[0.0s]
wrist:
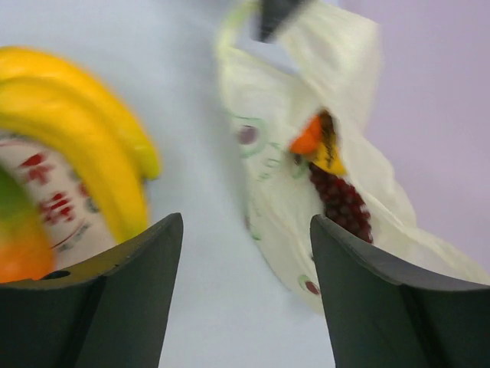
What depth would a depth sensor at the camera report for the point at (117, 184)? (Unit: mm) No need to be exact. 243 mm
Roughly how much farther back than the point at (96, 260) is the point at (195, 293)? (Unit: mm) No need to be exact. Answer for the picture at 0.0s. 268 mm
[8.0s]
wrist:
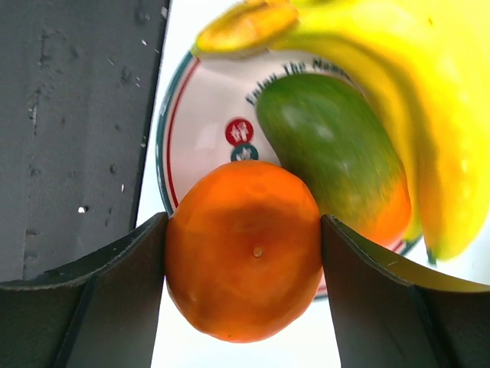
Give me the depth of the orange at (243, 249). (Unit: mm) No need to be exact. 120 mm
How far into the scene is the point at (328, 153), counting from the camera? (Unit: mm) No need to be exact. 153 mm
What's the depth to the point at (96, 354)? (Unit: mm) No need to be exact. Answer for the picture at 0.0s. 71 mm
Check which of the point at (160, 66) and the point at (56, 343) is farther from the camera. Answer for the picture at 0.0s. the point at (160, 66)
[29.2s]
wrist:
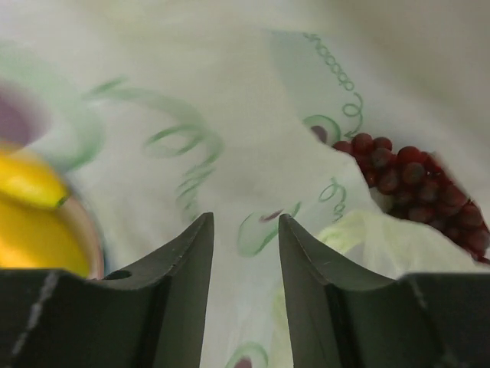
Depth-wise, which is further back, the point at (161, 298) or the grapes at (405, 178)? the grapes at (405, 178)
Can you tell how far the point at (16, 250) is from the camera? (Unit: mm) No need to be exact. 198 mm
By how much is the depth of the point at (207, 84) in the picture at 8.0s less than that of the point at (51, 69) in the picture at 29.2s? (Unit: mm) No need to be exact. 79 mm
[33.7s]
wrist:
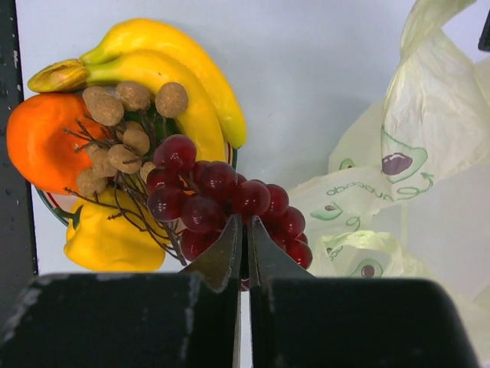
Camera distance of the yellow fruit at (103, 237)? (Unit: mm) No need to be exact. 243 mm
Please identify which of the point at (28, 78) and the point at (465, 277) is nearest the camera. the point at (28, 78)
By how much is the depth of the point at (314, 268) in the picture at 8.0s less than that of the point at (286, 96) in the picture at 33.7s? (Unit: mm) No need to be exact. 246 mm
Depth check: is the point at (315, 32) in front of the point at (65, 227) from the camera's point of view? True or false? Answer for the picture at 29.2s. false
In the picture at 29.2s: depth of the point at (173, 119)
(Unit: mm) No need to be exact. 273 mm
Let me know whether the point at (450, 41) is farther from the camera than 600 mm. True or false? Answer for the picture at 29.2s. false
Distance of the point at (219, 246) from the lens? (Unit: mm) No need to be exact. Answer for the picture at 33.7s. 102 mm
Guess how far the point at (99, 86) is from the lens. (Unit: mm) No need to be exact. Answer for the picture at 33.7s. 243 mm
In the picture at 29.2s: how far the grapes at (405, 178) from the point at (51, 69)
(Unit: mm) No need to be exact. 332 mm
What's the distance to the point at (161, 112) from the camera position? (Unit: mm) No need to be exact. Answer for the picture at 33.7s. 244 mm
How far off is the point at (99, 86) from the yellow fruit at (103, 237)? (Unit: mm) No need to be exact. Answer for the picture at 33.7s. 123 mm
